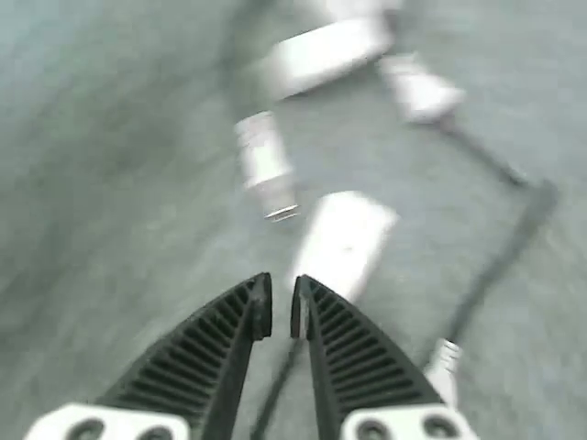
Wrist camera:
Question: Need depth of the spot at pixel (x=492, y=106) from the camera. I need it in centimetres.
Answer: 27 cm

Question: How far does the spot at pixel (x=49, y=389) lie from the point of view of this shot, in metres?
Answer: 0.18 m

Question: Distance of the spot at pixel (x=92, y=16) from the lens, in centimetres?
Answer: 23 cm

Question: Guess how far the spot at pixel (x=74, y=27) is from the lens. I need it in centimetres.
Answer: 23 cm

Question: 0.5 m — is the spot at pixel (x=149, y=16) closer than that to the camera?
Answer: yep

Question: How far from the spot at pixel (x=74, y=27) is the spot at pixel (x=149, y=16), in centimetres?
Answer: 4 cm

